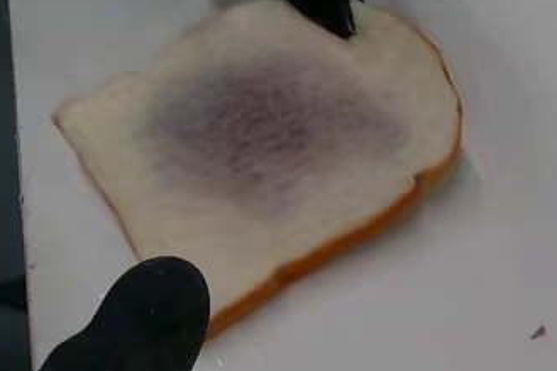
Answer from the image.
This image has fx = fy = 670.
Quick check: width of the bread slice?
I'd put it at 14 cm.

